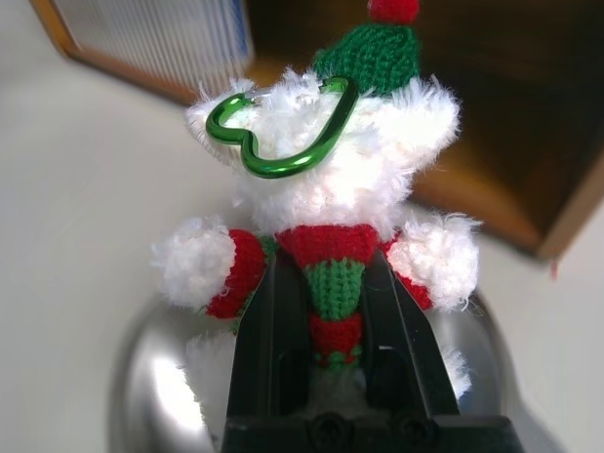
Between the point at (233,48) and the point at (347,400), the one that comes first in depth is the point at (347,400).
Measured point to point, the point at (347,400) and the point at (233,48) are 27.4 cm apart.
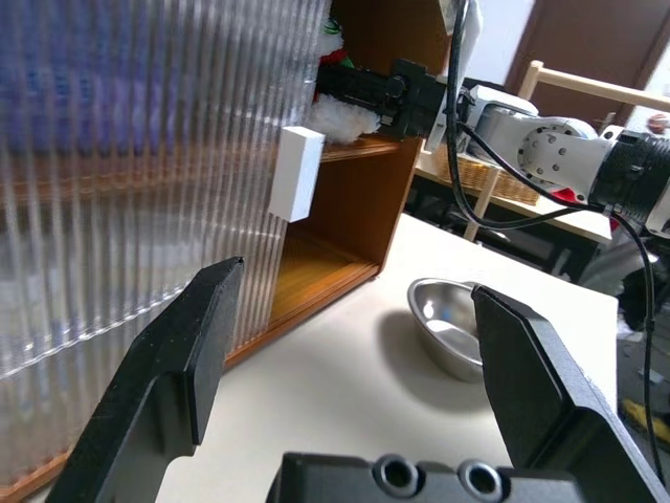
Between the point at (18,27) and the point at (171,49), the one that comes first in depth is the point at (18,27).
Measured point to point, the point at (248,95) and the point at (149,481) are 19.0 cm apart.
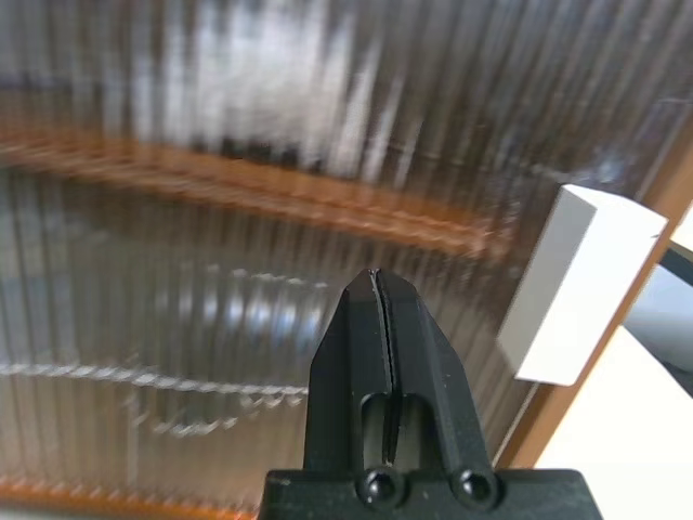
Between the point at (582,351) and the point at (549,70), the one that comes first in depth is the point at (549,70).
Measured point to point, the point at (582,351) and the point at (185,166) are 13.4 cm apart.
